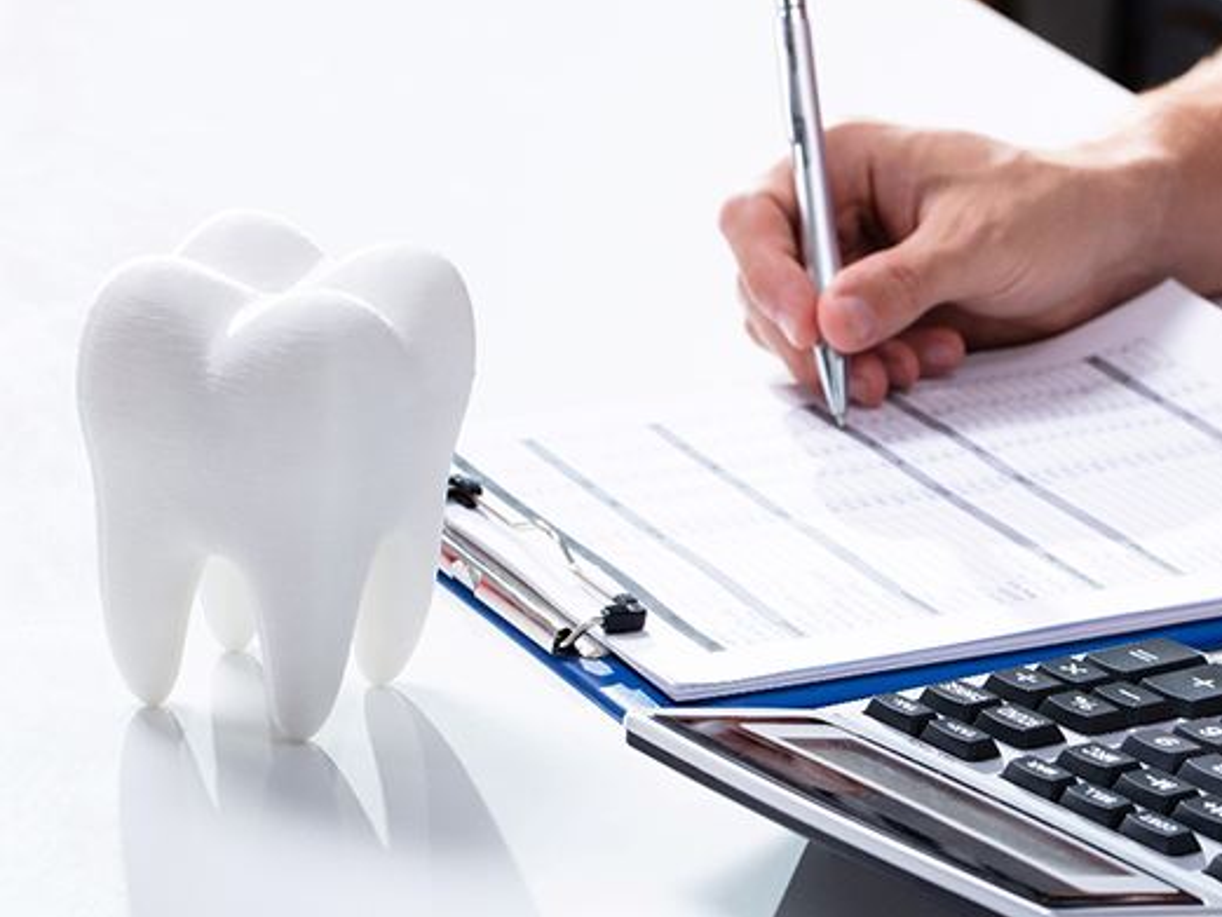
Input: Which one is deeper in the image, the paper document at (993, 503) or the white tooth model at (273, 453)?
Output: The paper document
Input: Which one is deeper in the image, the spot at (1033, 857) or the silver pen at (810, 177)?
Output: The silver pen at (810, 177)
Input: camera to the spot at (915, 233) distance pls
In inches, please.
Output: Approx. 50.5 in
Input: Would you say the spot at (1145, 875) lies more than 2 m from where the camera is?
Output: No
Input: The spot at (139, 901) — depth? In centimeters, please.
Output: Approx. 95.1 cm
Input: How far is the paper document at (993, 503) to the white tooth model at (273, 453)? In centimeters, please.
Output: Approx. 25.6 cm
